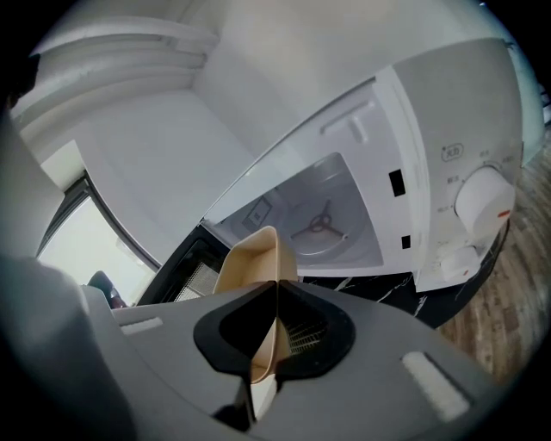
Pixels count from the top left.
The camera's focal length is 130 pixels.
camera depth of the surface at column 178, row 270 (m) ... 0.223
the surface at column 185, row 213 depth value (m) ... 0.560
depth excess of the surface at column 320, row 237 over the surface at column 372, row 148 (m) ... 0.203
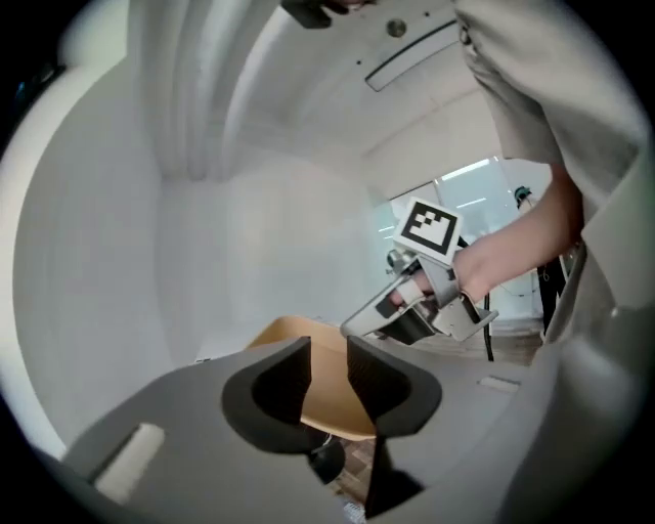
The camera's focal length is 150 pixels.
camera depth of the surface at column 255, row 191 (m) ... 1.262
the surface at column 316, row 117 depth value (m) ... 1.835
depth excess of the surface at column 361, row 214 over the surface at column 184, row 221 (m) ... 1.254
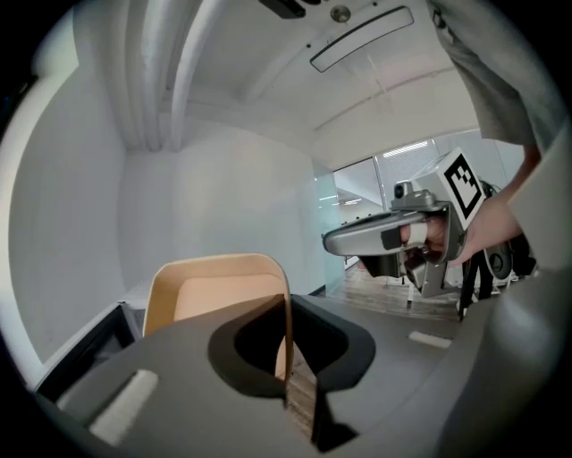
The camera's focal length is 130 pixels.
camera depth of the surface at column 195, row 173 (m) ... 1.133
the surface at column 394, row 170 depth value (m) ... 1.915
